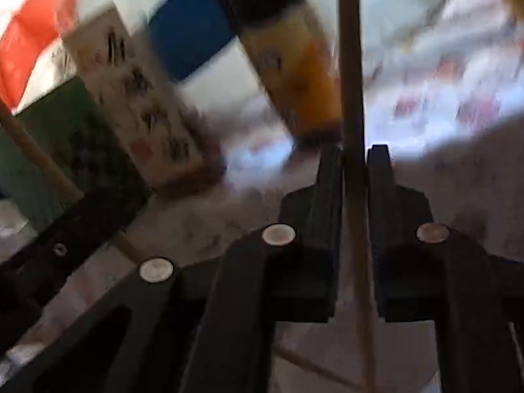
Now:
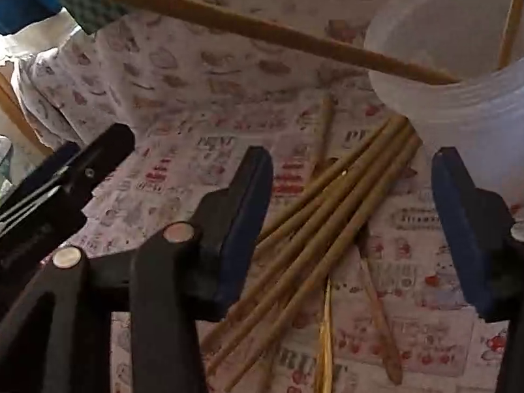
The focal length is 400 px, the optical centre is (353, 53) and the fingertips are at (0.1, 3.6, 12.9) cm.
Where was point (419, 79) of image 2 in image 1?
[324, 375]
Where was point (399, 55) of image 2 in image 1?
[308, 356]
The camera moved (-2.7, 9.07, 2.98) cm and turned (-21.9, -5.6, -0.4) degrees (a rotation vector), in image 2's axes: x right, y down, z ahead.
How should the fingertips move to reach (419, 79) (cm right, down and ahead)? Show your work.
In image 1: (324, 375)
Lens distortion: too large to triangulate
Depth by eye ≈ 16.5 cm
Right of the camera = (x − centre x) × depth / focal length = (419 − 353) × 16.5 / 400 = 2.7 cm
Down from the camera = (y − centre y) × depth / focal length = (79 − 53) × 16.5 / 400 = 1.1 cm
Offset = (right, down, depth) − fingertips = (2.7, 1.1, 16.5) − (0.1, 3.6, 12.9) = (2.6, -2.5, 3.6) cm
Between the fingers? no
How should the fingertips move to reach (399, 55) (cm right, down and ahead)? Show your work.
In image 1: (308, 356)
Lens distortion: too large to triangulate
Depth by eye ≈ 20.3 cm
Right of the camera = (x − centre x) × depth / focal length = (399 − 353) × 20.3 / 400 = 2.3 cm
Down from the camera = (y − centre y) × depth / focal length = (55 − 53) × 20.3 / 400 = 0.1 cm
Offset = (right, down, depth) − fingertips = (2.3, 0.1, 20.3) − (0.1, 3.6, 12.9) = (2.2, -3.5, 7.4) cm
Between the fingers? no
